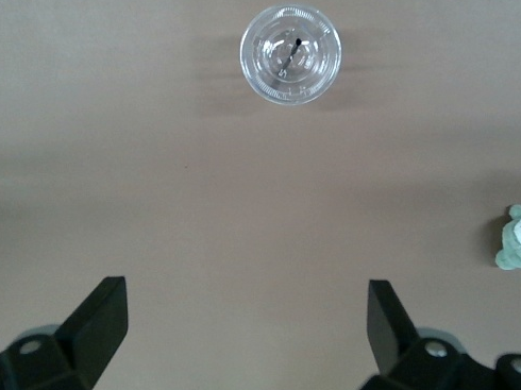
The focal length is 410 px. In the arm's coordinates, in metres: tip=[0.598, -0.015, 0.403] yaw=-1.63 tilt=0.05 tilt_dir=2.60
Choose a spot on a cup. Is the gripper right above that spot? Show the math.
Cup: pixel (291, 55)
Where the gripper would land: (275, 136)
Gap right in the image ~ 0.020 m
Gap up in the image ~ 0.101 m
Image right, in the arm's axes = (cos(yaw), sin(yaw)) = (cos(-1.63), sin(-1.63)) = (-0.059, -0.998)
Image up, in the arm's axes = (-sin(yaw), cos(yaw)) = (0.998, -0.059)
Move = gap right * image right + gap up * image up = 0.020 * (-0.059, -0.998) + 0.101 * (0.998, -0.059) = (0.100, -0.026) m
Target = tip + move = (0.598, -0.015) + (0.100, -0.026) = (0.698, -0.041) m
Length of the move = sqrt(0.100**2 + (-0.026)**2) = 0.103 m
Lined up (within 0.02 m)? 0.103 >= 0.02, so no
